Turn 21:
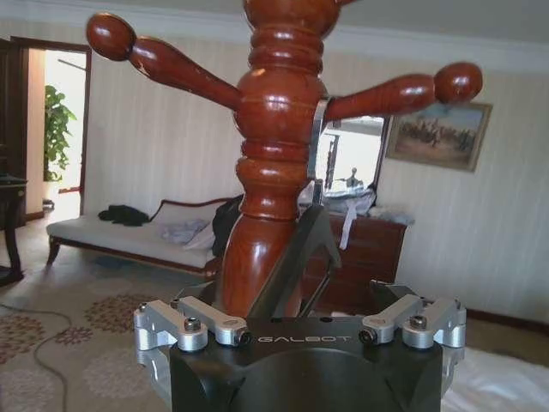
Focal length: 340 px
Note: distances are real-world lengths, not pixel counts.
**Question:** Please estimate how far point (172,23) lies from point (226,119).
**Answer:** 1.07 metres.

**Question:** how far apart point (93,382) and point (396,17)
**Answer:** 3.26 metres.

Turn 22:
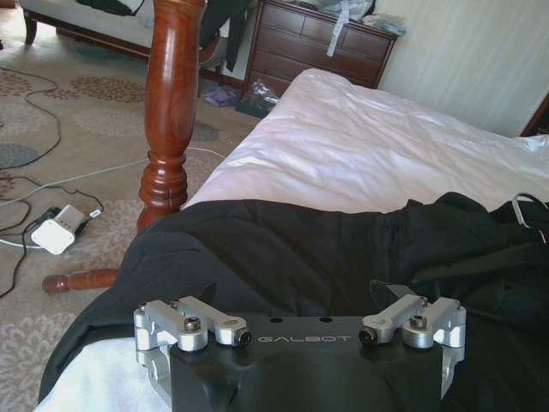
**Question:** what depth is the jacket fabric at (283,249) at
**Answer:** 0.35 metres.

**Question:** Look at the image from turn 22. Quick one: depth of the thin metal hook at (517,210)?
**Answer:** 0.53 metres.

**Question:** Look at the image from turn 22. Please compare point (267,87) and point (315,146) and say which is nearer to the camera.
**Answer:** Point (315,146).

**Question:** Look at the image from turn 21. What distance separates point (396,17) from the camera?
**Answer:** 2.70 metres.

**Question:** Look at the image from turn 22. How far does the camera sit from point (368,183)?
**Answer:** 0.62 metres.

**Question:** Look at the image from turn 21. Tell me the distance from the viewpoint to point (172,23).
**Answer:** 3.30 metres.

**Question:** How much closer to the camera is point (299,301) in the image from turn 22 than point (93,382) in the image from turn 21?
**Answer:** 1.45 metres.

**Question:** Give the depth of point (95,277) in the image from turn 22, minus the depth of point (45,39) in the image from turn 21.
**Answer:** -2.53 metres.

